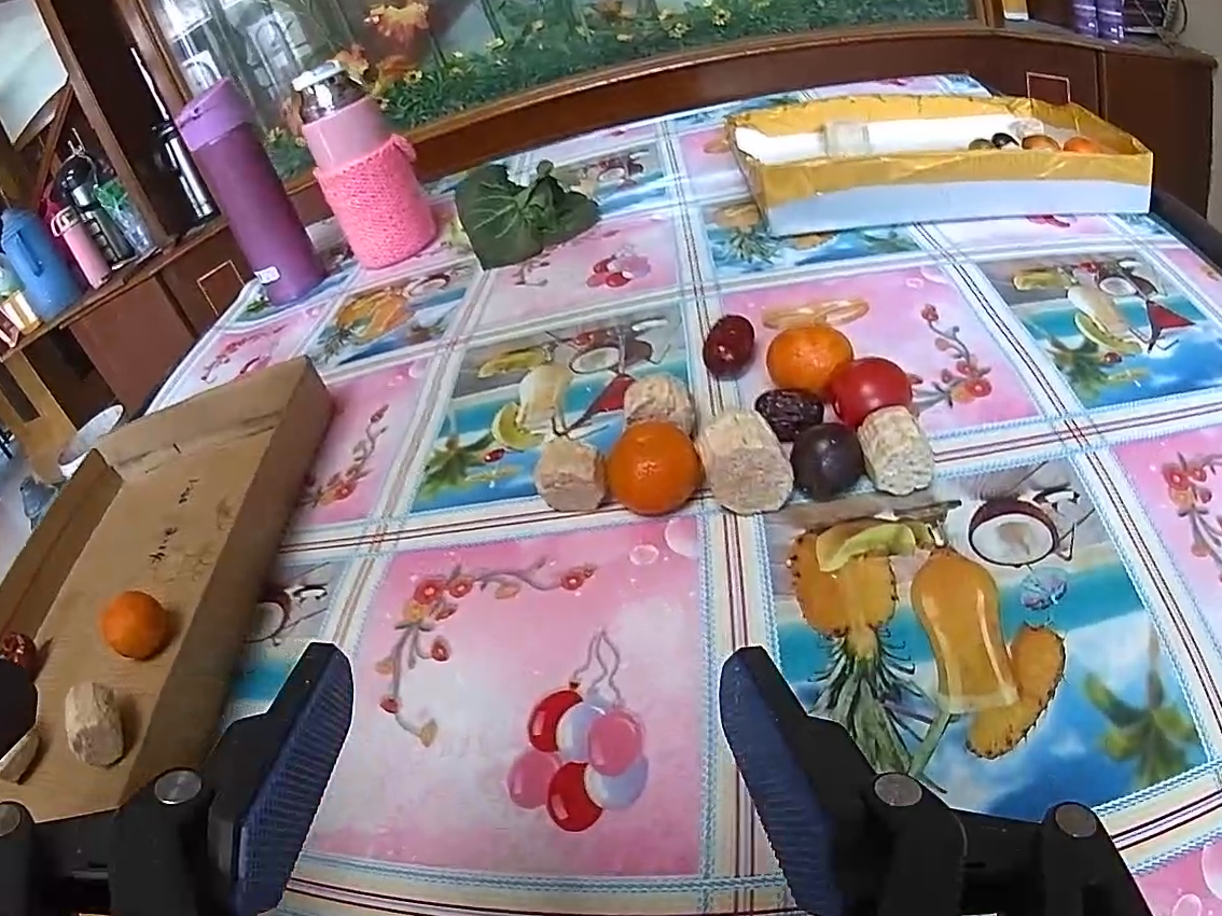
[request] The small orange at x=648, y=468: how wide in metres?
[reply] I'd put it at 0.033 meters.
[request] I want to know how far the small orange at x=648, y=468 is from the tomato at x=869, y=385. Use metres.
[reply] About 0.087 meters.
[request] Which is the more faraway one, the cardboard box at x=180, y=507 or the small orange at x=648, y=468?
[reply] Farther: the cardboard box
